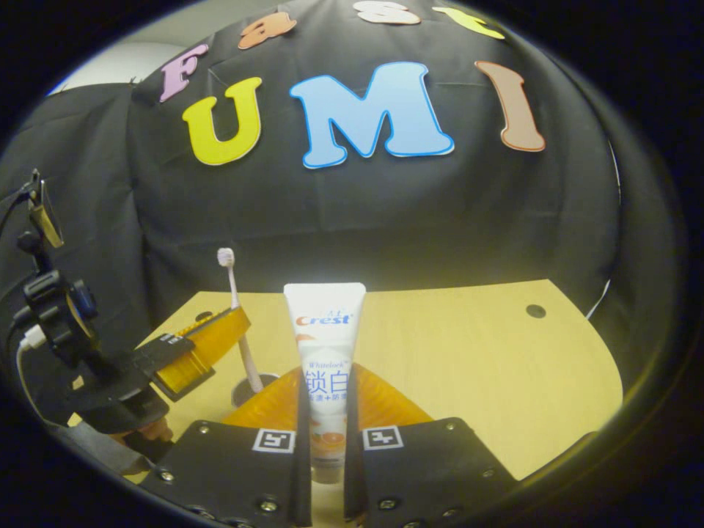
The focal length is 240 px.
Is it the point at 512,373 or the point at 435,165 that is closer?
the point at 512,373

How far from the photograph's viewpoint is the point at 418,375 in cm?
32.8

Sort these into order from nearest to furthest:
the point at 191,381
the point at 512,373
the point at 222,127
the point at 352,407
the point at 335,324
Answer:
the point at 352,407 < the point at 335,324 < the point at 191,381 < the point at 512,373 < the point at 222,127

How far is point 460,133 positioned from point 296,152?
1.287 ft

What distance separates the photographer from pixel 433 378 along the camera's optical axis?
31.4 cm

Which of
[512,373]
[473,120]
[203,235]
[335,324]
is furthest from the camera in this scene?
[203,235]

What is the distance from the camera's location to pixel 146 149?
53.5 cm

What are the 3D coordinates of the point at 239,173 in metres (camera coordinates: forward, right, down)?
(0.562, -0.308, -0.293)

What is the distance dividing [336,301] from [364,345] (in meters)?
0.35

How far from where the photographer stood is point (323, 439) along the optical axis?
0.360 feet

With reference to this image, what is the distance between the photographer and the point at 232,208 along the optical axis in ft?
2.00

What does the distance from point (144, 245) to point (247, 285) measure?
1.830 ft

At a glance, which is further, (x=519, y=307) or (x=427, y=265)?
(x=427, y=265)

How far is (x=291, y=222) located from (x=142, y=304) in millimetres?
793

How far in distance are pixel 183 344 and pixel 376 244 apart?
1.596ft

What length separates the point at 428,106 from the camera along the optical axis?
377mm

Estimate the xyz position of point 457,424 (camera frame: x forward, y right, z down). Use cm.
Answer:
(6.4, 4.3, 6.9)

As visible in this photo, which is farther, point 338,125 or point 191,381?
point 338,125

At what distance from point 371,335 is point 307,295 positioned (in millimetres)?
372

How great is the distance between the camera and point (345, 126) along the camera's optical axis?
459mm

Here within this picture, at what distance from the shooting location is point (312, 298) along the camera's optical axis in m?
0.11

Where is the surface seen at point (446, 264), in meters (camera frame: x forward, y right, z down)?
(0.549, 0.233, 0.000)

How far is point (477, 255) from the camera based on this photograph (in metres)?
0.52
